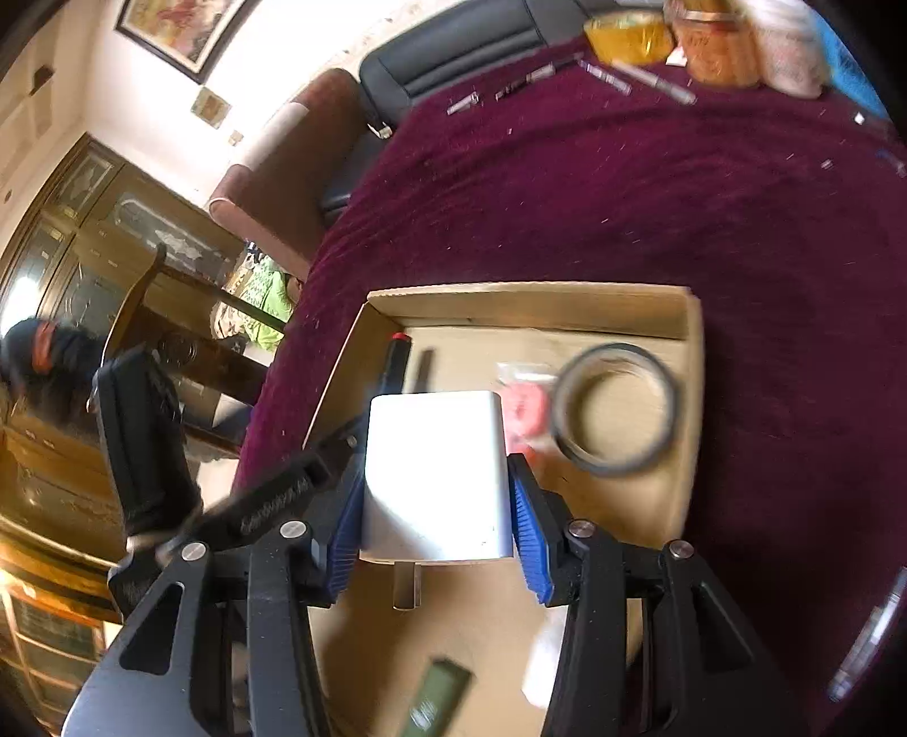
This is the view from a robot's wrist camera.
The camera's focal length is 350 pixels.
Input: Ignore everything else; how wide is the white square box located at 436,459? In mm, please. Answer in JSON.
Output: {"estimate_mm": 42}
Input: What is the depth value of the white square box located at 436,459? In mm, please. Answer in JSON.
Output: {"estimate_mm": 102}
